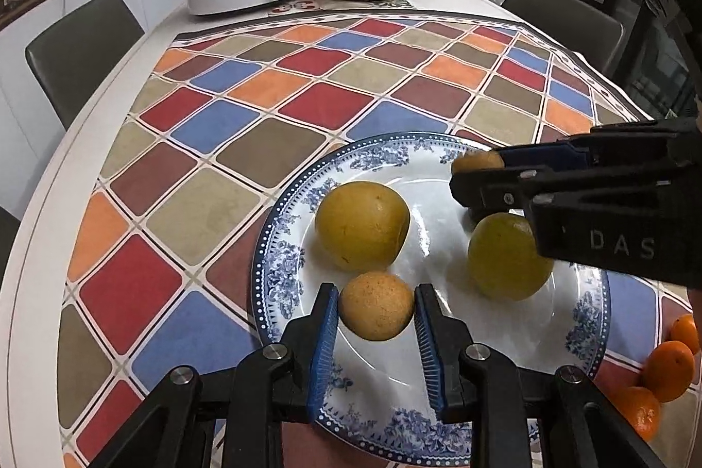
Query: If I tell someone standing where the camera is to look left of the yellow pear located at (362, 223) to find the greenish pear located at (506, 257), is that correct advice?
Result: No.
Query: To centre the greenish pear located at (506, 257) in the frame, would a right or left pan of the camera help?
Result: Right.
